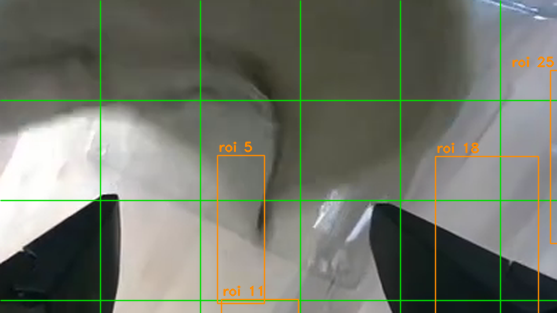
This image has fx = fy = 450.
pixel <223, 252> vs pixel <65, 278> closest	pixel <65, 278>
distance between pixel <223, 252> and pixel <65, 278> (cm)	23.0
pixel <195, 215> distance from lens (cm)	29.2
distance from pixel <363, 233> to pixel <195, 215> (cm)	10.7
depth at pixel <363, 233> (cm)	27.2
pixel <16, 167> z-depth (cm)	31.8
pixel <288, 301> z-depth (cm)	28.4
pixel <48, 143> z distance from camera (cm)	31.0
